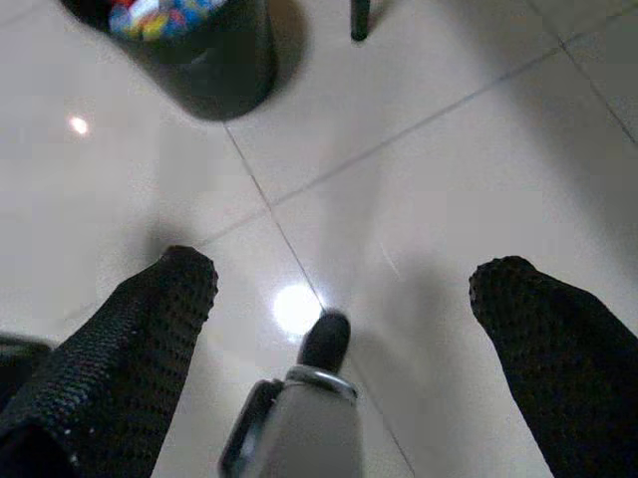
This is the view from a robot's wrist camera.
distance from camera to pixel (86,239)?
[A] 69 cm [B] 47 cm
A

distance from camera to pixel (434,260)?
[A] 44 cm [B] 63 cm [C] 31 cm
B

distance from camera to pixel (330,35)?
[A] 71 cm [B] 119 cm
A

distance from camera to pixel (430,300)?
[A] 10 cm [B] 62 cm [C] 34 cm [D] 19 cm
B

